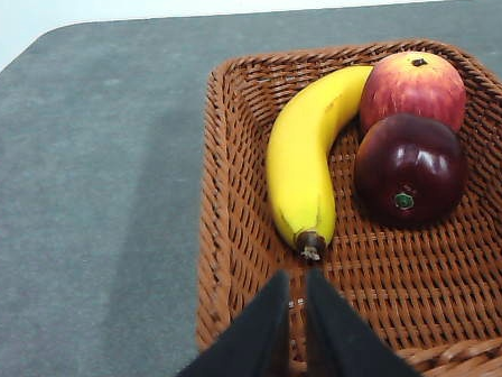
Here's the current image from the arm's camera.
Prompt: After mirroring the image horizontally, which of the two has the smaller x coordinate, the dark maroon fruit at (409, 166) or the banana?
Response: The dark maroon fruit.

Prompt: Of two statements, 'the red apple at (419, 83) is left of the centre' and 'the red apple is right of the centre', which is false, the first or the second?
Response: The first.

Prompt: If I poke the right side of the red apple, as seen in the image, does it move closer to the banana?
Response: Yes.

Prompt: Would the dark maroon fruit at (409, 166) be in the half of this photo touching the neighbouring image if the neighbour went on the left?
Response: No.

